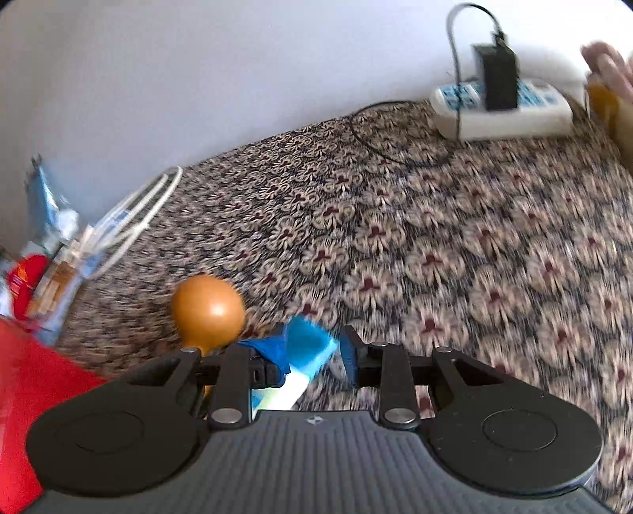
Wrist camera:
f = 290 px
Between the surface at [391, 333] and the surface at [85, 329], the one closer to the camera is the surface at [391, 333].
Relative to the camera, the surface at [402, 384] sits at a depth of 68 millimeters.
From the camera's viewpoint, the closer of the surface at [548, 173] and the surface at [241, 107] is the surface at [548, 173].
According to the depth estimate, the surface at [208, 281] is 207 millimeters from the camera.
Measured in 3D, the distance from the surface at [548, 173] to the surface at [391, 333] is 221 millimeters.
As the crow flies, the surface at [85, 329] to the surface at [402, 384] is 456 millimeters.
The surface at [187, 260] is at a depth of 327 millimeters.
